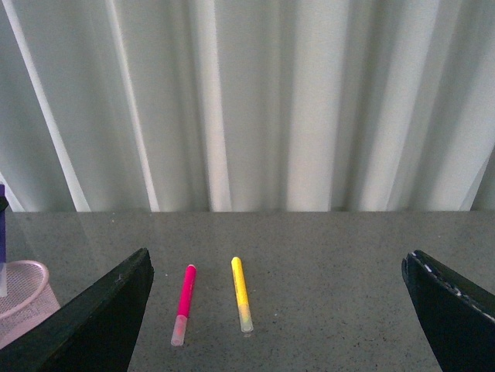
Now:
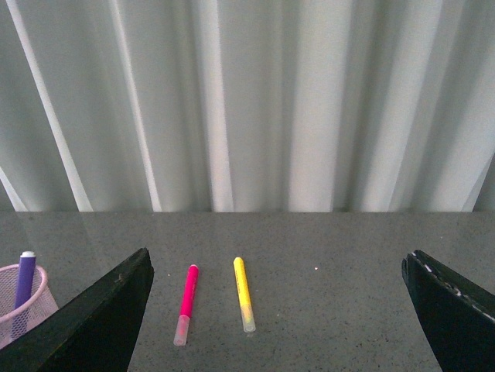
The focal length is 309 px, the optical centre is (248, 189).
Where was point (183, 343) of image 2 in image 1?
[181, 343]
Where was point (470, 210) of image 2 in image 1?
[468, 209]
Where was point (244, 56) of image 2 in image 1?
[241, 55]
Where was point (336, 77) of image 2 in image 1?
[333, 77]
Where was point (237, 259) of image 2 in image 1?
[235, 258]
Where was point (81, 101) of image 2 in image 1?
[78, 101]
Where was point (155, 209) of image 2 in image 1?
[152, 209]
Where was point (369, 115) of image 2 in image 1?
[366, 114]
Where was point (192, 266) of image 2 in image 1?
[190, 266]
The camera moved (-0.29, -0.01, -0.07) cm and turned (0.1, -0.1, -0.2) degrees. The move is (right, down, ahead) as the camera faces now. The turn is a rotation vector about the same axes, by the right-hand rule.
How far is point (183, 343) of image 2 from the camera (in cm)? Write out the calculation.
Match in image 1: (181, 343)
Lens distortion: small
With the camera's turn undone = (181, 343) rotated by (-0.1, 0.1, 0.2) degrees = (181, 343)
Shift in x = 181 - 183 = -2 px, too small to triangulate
Depth ≈ 38.6 cm
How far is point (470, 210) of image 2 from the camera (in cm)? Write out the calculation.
Match in image 1: (468, 209)
Lens distortion: small
With the camera's turn undone = (468, 209) rotated by (-0.1, 0.1, 0.2) degrees = (469, 210)
Shift in x = 469 - 470 = -1 px, too small to triangulate
Depth ≈ 64.7 cm
